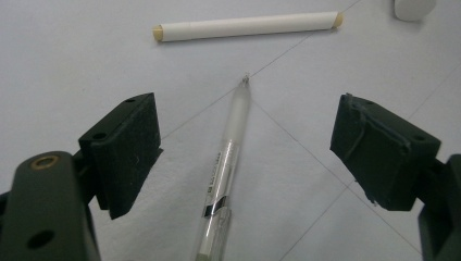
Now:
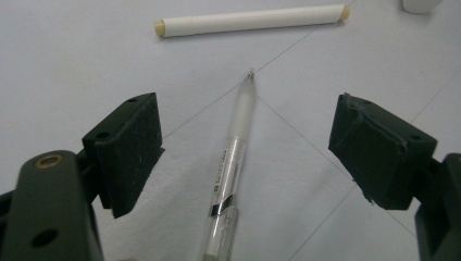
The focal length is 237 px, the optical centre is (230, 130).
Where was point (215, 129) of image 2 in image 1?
[210, 132]
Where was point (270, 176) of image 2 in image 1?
[263, 178]
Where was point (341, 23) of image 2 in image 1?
[335, 30]
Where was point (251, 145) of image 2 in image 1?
[245, 147]
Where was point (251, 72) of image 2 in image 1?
[246, 76]
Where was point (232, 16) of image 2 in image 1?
[228, 22]
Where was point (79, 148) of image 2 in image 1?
[76, 149]
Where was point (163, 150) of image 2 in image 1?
[161, 151]
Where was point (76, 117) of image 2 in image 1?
[75, 120]
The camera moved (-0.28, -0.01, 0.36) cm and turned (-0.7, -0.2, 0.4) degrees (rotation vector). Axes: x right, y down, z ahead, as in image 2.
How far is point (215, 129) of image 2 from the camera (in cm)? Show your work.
Match in image 1: (210, 132)
Lens distortion: small
With the camera's turn undone = (210, 132) rotated by (0.7, 0.2, -0.4) degrees = (211, 129)
Shift in x = 211 - 215 = -4 px, too small to triangulate
Depth ≈ 14.4 cm
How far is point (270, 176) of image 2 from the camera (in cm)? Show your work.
Match in image 1: (263, 178)
Lens distortion: small
With the camera's turn undone = (263, 178) rotated by (0.7, 0.2, -0.4) degrees = (264, 175)
Shift in x = 264 - 270 = -6 px, too small to triangulate
Depth ≈ 13.0 cm
